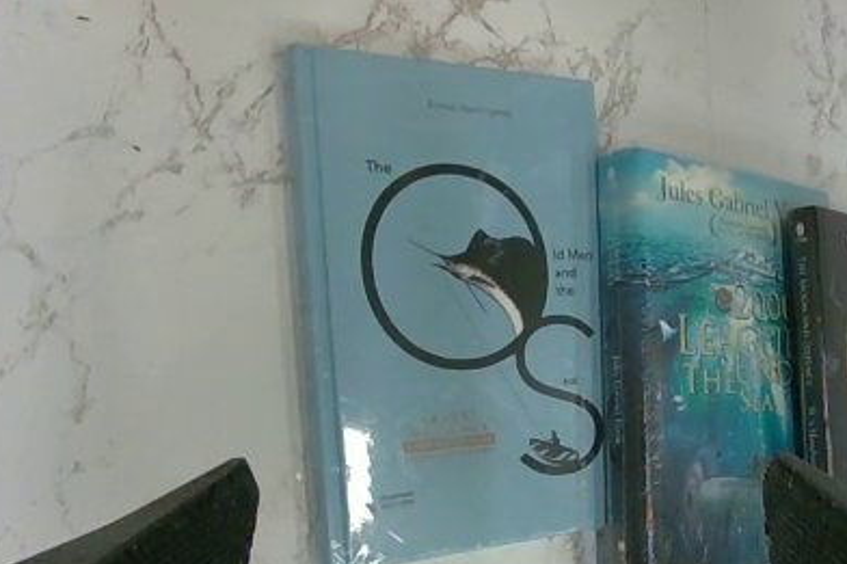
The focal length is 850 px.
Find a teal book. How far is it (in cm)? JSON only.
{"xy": [444, 193], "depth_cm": 36.9}
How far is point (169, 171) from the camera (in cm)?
32.7
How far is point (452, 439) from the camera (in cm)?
36.4
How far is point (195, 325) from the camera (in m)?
0.328
